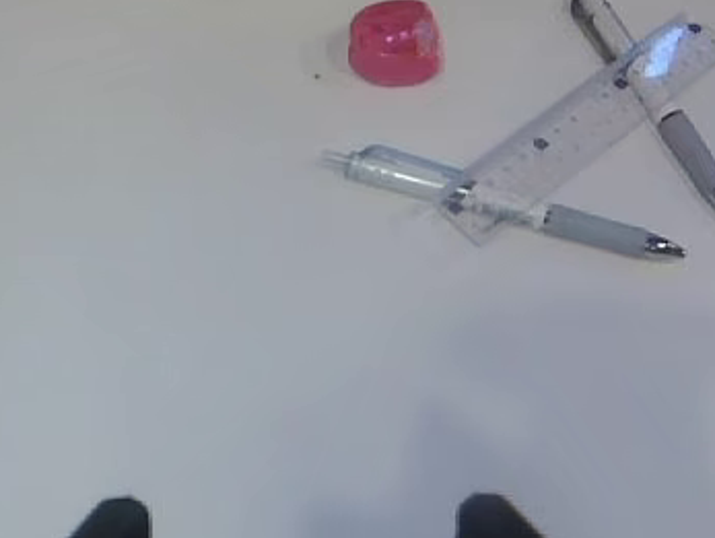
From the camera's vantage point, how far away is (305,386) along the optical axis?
1.242 feet

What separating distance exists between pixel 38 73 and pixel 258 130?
0.342 ft

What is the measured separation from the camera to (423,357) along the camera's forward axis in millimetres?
389

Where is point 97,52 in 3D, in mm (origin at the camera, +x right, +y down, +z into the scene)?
(-118, -98, 457)

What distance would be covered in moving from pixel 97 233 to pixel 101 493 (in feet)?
0.36

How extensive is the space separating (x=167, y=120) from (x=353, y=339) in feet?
0.43

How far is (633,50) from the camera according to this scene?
0.47 metres

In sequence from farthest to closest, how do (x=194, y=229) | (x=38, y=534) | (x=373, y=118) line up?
1. (x=373, y=118)
2. (x=194, y=229)
3. (x=38, y=534)

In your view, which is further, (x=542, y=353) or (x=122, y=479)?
(x=542, y=353)

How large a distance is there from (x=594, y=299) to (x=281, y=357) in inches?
4.95

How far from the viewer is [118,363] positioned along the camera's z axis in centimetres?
37.8

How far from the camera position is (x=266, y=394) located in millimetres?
376

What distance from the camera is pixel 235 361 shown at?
38.2 cm

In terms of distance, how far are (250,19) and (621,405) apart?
0.24 meters

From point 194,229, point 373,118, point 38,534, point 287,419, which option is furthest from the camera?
point 373,118

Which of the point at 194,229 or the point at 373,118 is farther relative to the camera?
the point at 373,118

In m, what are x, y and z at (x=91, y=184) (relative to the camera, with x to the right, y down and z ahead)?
(-0.111, -0.035, 0.420)

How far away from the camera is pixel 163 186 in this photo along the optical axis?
422mm

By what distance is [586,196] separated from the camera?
432mm

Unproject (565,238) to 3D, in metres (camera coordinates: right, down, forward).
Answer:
(0.084, -0.012, 0.420)

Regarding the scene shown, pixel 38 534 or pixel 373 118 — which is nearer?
pixel 38 534

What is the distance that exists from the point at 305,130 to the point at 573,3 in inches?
5.72

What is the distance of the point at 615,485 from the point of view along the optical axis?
1.207 feet
